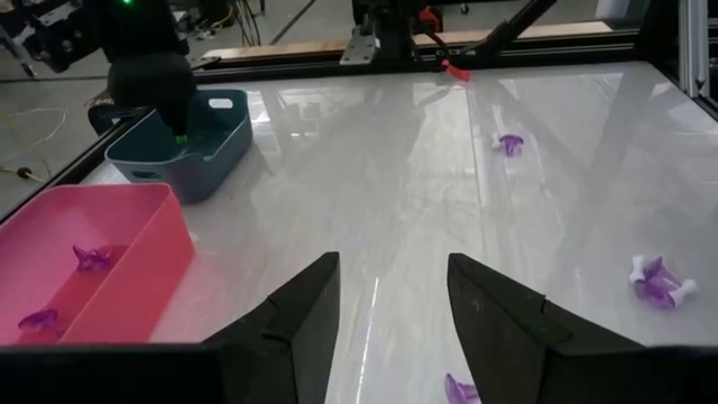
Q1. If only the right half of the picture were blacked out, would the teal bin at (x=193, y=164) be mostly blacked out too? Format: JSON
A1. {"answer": "no"}

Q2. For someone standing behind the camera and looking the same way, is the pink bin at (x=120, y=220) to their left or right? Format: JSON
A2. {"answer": "left"}

